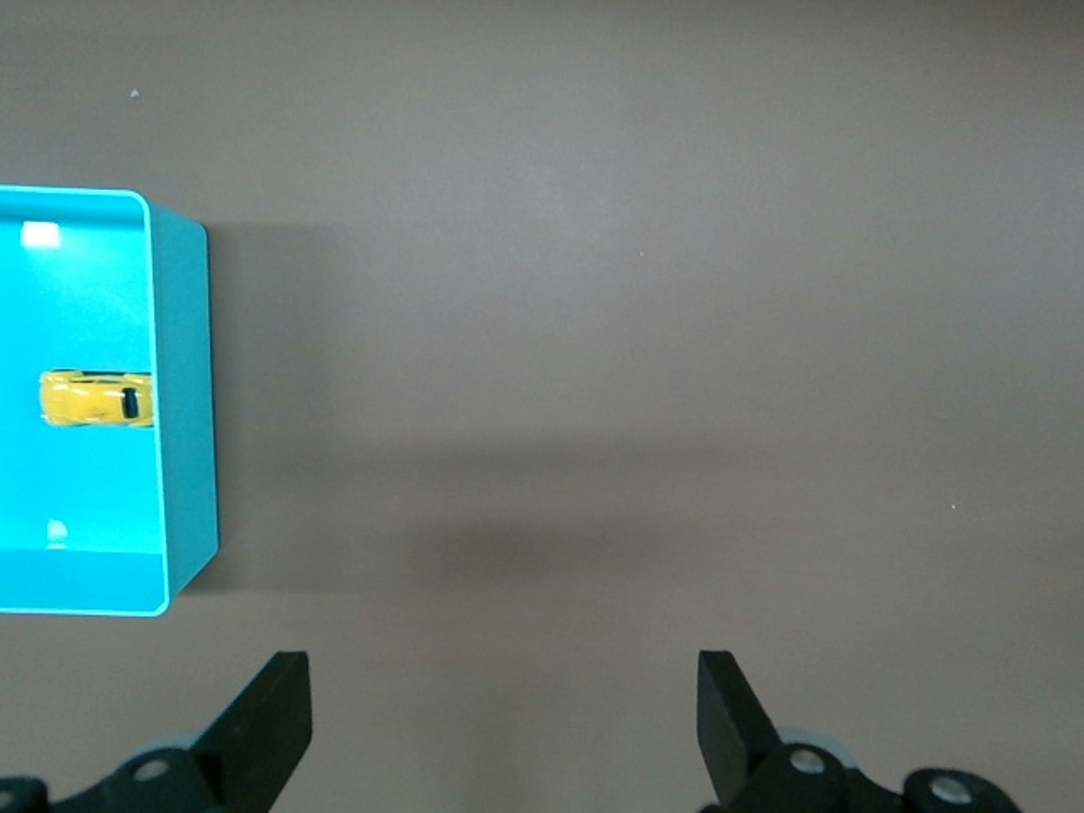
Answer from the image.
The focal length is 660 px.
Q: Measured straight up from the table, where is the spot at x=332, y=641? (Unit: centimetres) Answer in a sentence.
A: It's 0.0 centimeters up.
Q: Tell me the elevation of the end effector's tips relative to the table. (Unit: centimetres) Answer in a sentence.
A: The drop is 43.0 centimeters.
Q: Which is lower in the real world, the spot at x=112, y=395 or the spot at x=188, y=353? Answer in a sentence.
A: It's the spot at x=112, y=395.
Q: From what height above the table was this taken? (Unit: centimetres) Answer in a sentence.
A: The camera is at 58.2 centimeters.
